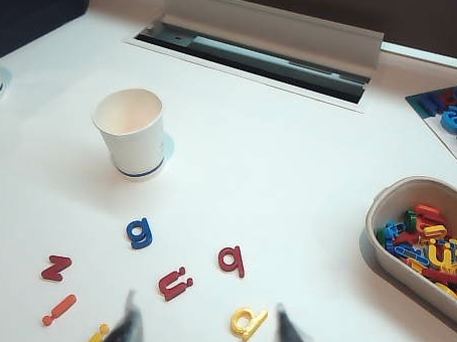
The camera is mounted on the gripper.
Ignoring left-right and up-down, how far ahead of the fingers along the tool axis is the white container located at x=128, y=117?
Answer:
0.392 meters.
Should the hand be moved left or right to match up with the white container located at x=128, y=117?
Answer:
Left.
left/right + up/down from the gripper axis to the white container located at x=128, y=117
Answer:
0.137 meters to the left, then 0.168 meters down.
